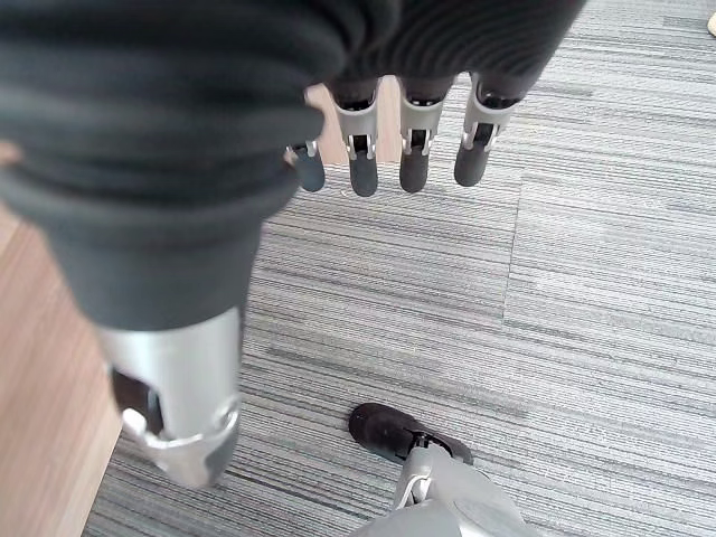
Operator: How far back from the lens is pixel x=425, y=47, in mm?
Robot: About 73 mm
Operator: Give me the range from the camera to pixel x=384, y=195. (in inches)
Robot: About 24.7 in
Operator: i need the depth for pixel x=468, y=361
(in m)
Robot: About 0.514 m
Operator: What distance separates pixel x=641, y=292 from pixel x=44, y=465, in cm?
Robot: About 86.4 cm
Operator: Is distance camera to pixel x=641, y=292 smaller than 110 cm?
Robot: Yes
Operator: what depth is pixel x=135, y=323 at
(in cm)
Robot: About 6.2 cm
